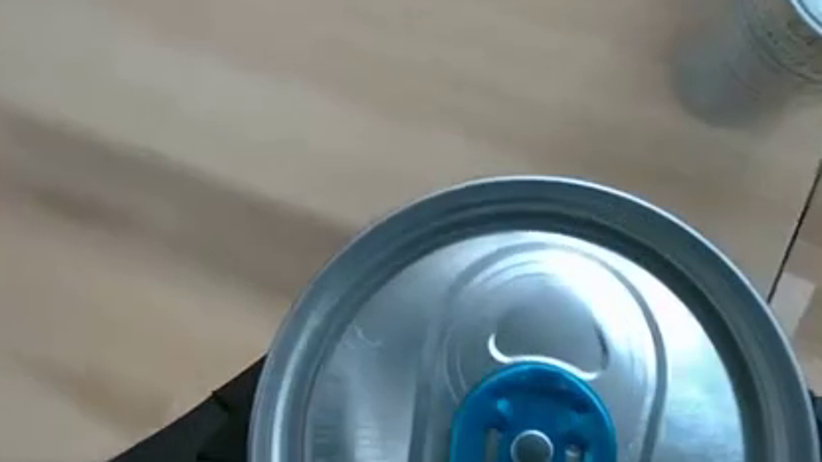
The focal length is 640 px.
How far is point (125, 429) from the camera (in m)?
0.374
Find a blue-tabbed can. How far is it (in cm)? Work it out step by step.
Pixel: (531, 407)
Endpoints: (262, 382), (803, 382)
Span in pixels = 803 - 262 = 541 px
Real span ≈ 5.6 cm
Depth = focal length * real span / span in pixels = 640 * 5.6 / 541 = 6.6 cm
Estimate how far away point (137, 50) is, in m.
0.306
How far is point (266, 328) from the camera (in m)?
0.351
